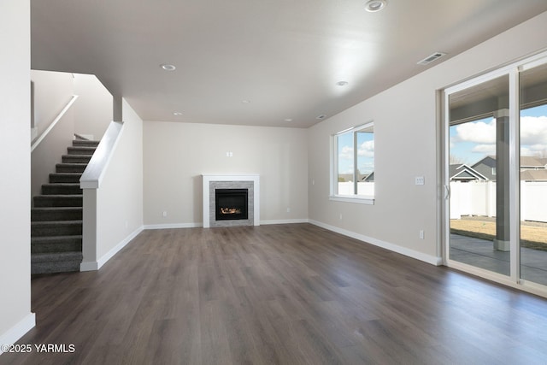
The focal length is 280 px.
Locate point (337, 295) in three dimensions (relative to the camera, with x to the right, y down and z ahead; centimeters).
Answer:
(61, 109, 273)

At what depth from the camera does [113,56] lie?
3.35 metres

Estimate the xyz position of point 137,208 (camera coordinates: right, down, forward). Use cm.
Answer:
(-297, 58, 619)

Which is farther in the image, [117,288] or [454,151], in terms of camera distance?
[454,151]

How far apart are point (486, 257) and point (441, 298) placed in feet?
3.87

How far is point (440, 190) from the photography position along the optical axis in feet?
12.3

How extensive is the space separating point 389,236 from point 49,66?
5390 millimetres

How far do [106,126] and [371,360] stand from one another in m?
7.02

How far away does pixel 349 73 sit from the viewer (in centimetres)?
391

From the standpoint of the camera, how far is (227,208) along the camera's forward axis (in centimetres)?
745

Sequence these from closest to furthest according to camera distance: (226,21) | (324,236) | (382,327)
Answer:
(382,327), (226,21), (324,236)

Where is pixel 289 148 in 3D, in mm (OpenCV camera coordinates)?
(440, -951, 7887)

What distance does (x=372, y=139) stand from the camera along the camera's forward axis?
5.50 m

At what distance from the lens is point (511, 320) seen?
2.21m

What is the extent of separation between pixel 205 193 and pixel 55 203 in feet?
10.3

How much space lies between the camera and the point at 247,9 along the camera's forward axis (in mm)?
2445

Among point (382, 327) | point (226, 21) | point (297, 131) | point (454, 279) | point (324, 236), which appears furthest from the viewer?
point (297, 131)

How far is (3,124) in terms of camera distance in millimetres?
1812

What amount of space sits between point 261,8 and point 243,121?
15.3 ft

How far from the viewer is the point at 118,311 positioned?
7.89ft

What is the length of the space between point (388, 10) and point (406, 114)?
213 cm

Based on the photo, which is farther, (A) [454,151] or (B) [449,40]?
(A) [454,151]

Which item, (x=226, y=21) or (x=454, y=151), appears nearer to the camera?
(x=226, y=21)
